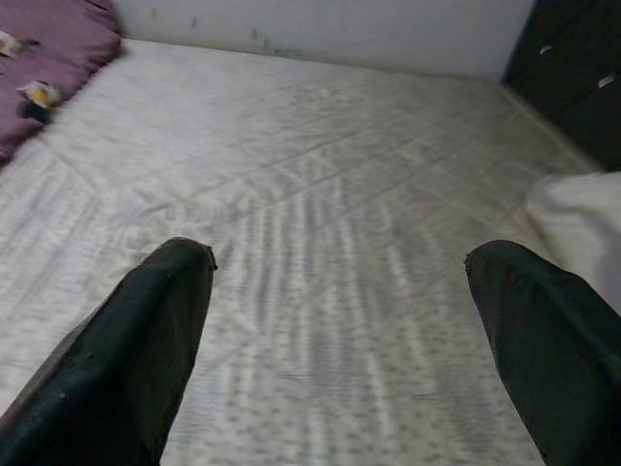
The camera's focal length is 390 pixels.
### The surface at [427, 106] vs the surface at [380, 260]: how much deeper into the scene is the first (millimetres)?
508 mm

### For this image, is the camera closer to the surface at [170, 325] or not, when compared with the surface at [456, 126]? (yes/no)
yes

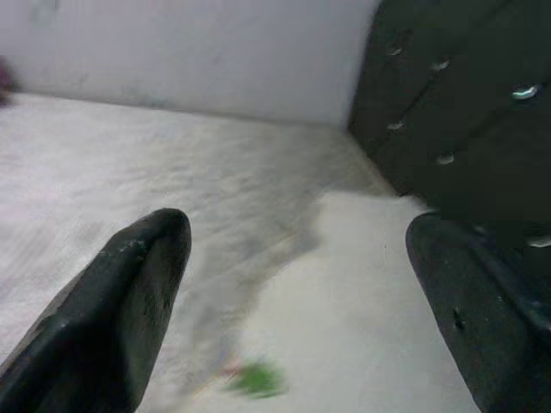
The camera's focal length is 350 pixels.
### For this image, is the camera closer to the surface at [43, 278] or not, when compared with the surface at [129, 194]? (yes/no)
yes

